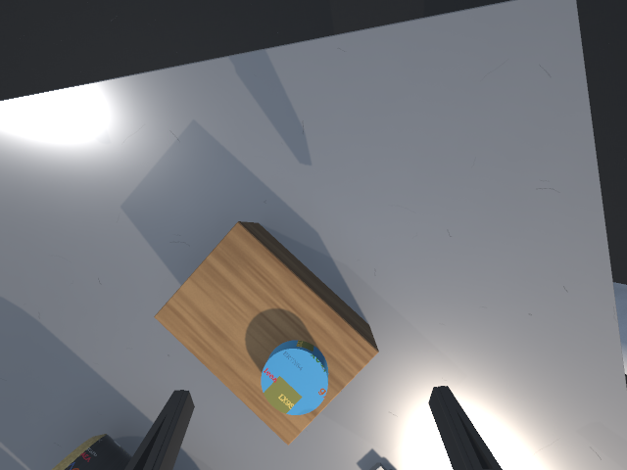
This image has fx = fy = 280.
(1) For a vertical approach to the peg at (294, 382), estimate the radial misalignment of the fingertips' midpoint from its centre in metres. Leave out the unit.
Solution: 0.012
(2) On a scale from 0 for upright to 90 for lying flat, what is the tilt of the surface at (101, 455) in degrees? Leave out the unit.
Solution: 12
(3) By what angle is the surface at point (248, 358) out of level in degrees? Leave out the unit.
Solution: 0
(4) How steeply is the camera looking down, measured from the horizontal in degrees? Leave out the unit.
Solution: 86
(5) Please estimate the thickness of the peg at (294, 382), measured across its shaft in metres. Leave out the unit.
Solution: 0.031
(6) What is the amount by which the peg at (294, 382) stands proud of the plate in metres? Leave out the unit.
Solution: 0.010
